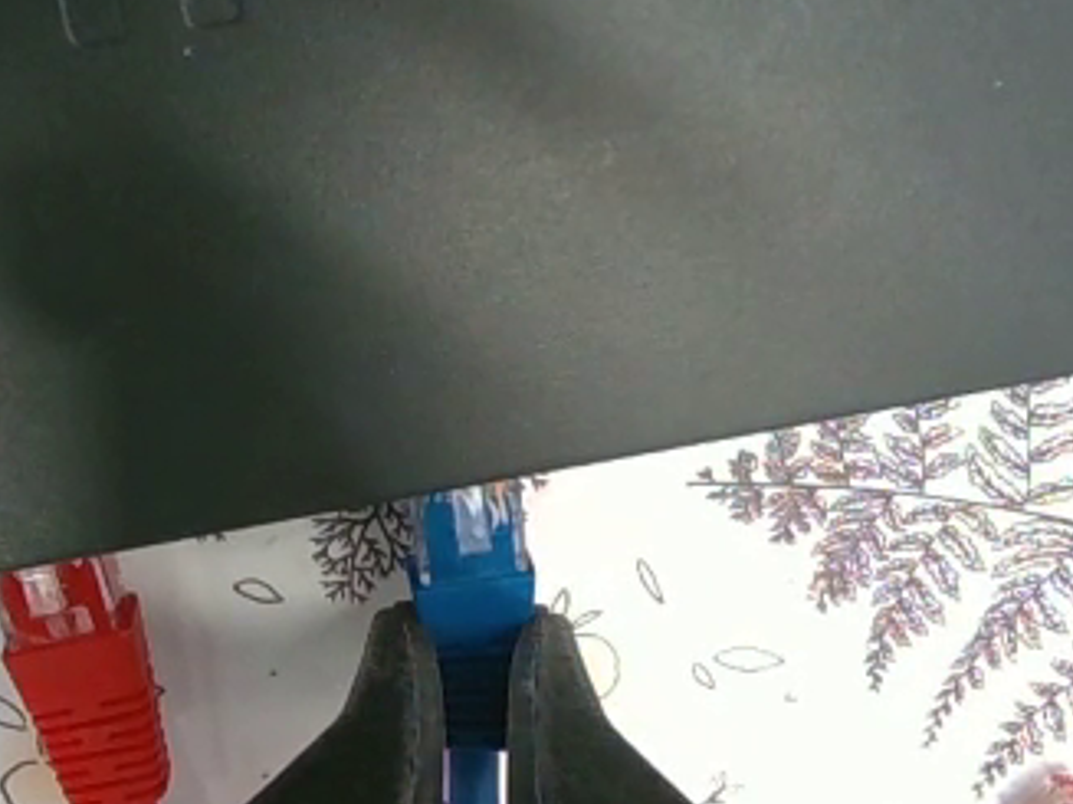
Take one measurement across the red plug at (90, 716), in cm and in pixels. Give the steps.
Real size: about 1.3 cm
Edge pixels: (38, 727), (157, 702)
Size in pixels = sqrt((157 - 38)^2 + (727 - 702)^2) = 122 px
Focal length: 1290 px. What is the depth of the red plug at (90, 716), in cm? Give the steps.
Distance from the camera = focal length * real size / size in pixels = 1290 * 1.3 / 122 = 13.7 cm
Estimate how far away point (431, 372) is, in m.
0.119
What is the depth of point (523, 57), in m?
0.110
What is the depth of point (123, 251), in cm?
11.0
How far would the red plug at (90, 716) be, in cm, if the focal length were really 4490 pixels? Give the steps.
Distance from the camera = focal length * real size / size in pixels = 4490 * 1.3 / 122 = 47.8 cm
